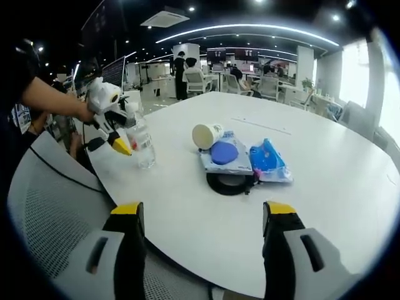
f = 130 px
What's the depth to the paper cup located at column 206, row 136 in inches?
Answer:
13.9 in.
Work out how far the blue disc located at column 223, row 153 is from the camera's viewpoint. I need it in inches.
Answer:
13.5 in.
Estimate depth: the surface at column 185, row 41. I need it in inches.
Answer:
177.1 in.
